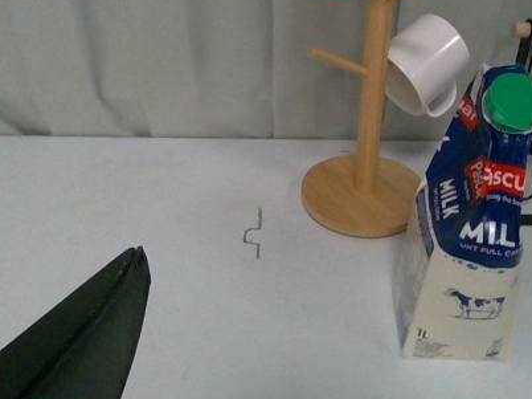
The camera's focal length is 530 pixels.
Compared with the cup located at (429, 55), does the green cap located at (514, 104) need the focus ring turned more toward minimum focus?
yes
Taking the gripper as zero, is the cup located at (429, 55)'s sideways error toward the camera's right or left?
right
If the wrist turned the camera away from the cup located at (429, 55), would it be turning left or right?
left
